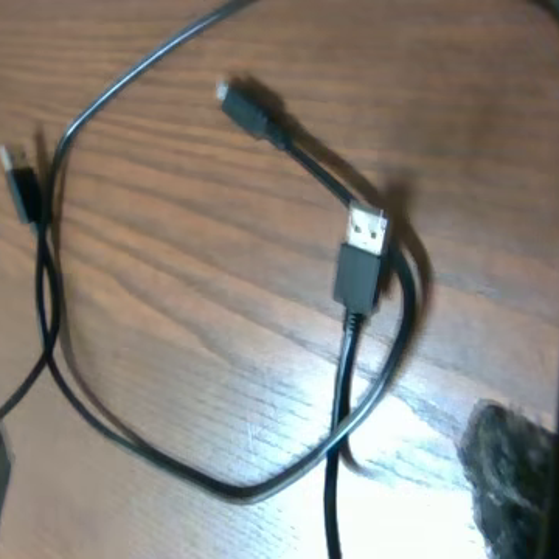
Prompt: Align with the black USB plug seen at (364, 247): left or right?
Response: Right

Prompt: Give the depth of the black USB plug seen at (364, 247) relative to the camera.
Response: 0.158 m

